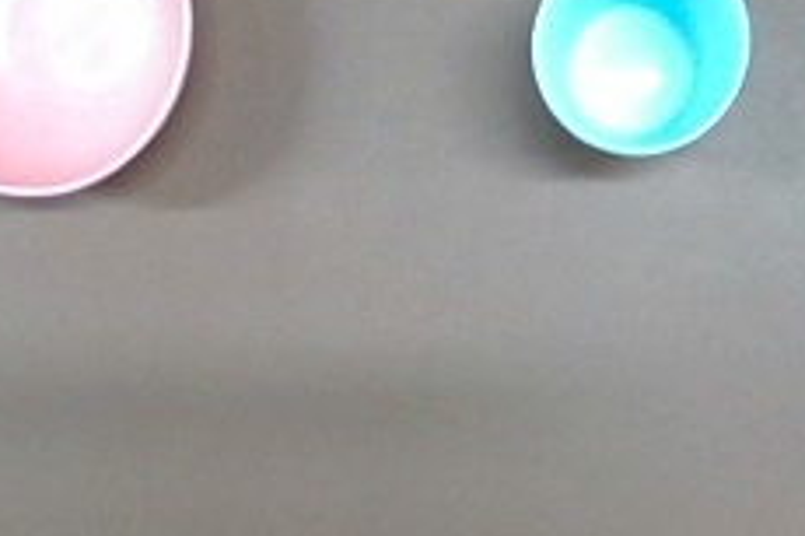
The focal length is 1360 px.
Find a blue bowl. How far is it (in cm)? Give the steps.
Position in the image: (638, 29)
Endpoints: (533, 45), (747, 45)
Apparent span = 747 − 533 = 214 px
True span ≈ 8.2 cm
Depth = focal length × true span ÷ apparent span = 1360 × 8.2 ÷ 214 = 52.1 cm
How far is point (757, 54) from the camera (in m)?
0.56
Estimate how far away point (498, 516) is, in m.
0.59
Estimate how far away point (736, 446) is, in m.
0.58
